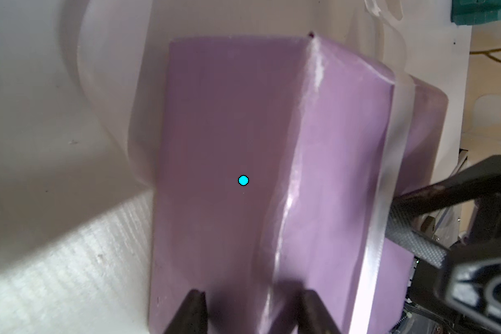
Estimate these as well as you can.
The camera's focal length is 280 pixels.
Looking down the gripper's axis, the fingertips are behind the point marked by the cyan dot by 1.1 cm.
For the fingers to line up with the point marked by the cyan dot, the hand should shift 0.3 cm left.
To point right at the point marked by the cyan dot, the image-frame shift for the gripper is up.
